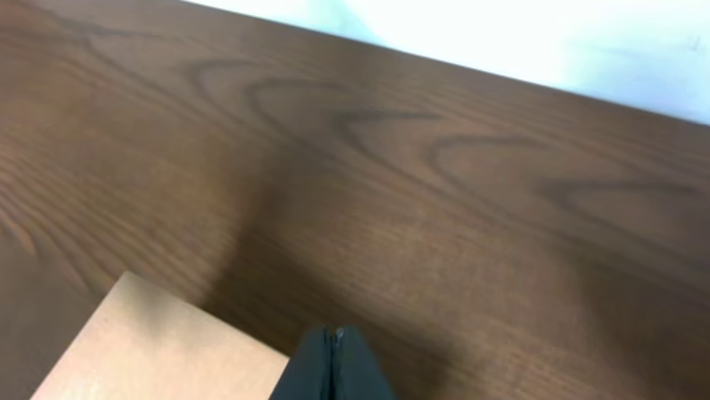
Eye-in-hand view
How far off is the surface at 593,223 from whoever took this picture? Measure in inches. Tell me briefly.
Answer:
The distance between the lens and the surface at 593,223 is 14.1 inches.
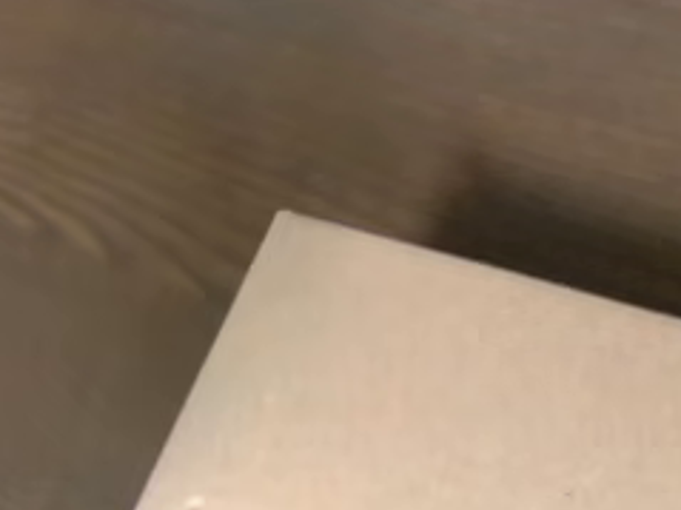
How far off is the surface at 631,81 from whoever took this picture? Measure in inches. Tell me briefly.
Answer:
The distance between the lens and the surface at 631,81 is 15.7 inches.
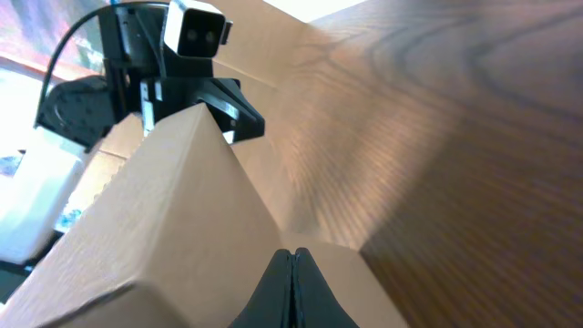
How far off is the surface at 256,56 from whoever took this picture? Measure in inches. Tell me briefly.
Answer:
The distance between the lens and the surface at 256,56 is 36.2 inches.
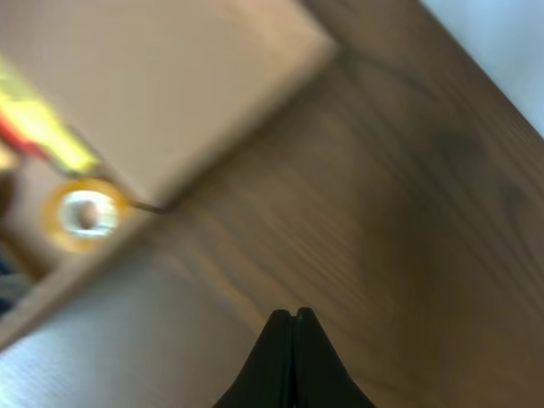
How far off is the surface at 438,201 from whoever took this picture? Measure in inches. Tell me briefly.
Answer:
The distance between the lens and the surface at 438,201 is 13.8 inches.
